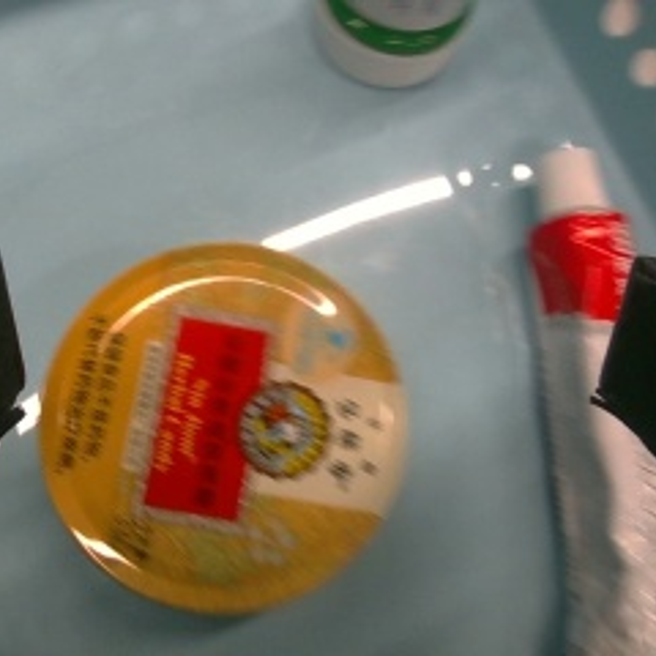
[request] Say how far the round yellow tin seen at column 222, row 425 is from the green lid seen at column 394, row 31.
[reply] 0.100 metres
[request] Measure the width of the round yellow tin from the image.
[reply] 0.066 metres
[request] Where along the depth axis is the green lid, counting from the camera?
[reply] 0.139 metres
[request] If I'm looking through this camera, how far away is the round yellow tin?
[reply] 0.108 metres
